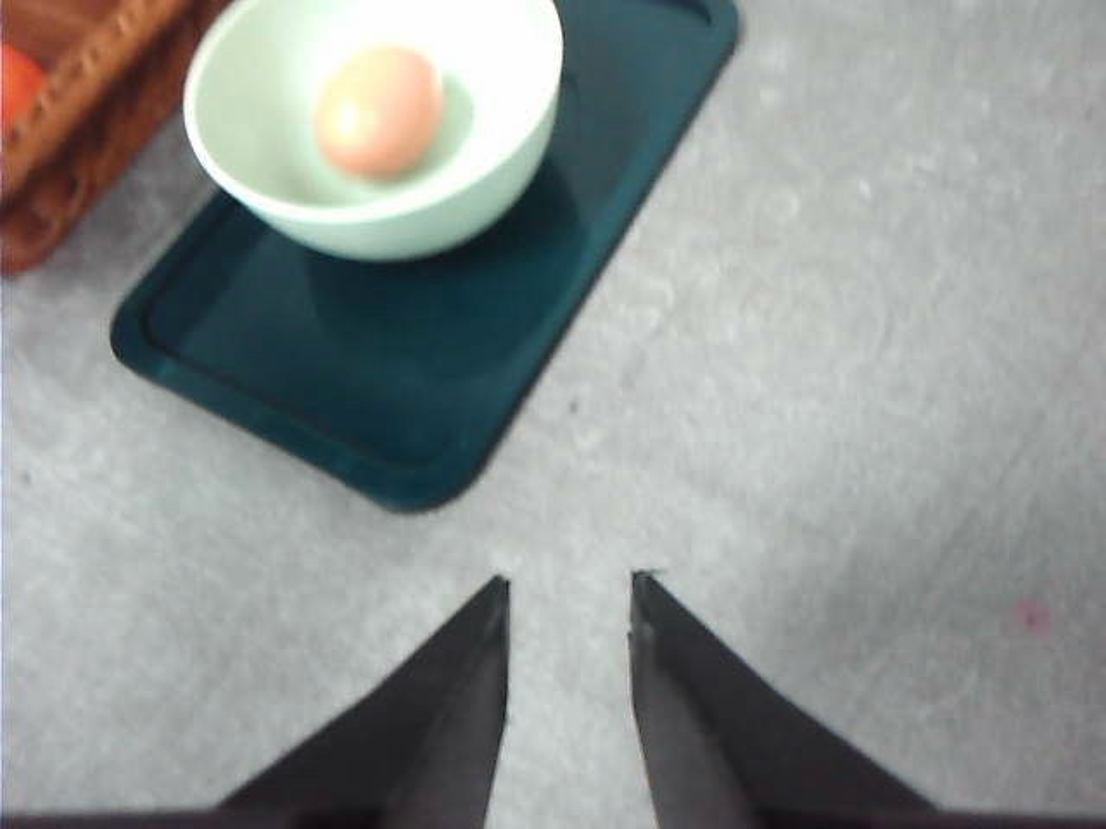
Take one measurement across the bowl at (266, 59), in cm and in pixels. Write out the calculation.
Physical size ≈ 12.0 cm
Edges: (187, 130), (550, 130)
Apparent size = 550 - 187 = 363 px
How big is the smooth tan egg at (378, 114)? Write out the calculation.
Physical size ≈ 5.2 cm
Edges: (350, 171), (411, 49)
Apparent size = √((411 - 350)² + (171 - 49)²) = 136 px
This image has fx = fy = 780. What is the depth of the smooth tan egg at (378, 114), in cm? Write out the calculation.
Depth = focal length · physical size / apparent size = 780 · 5.2 / 136 = 29.8 cm
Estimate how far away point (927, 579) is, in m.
0.246
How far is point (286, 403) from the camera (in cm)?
28.8
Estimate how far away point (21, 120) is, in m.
0.274
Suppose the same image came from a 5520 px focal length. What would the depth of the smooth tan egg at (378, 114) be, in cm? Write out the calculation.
Depth = focal length · physical size / apparent size = 5520 · 5.2 / 136 = 211.1 cm
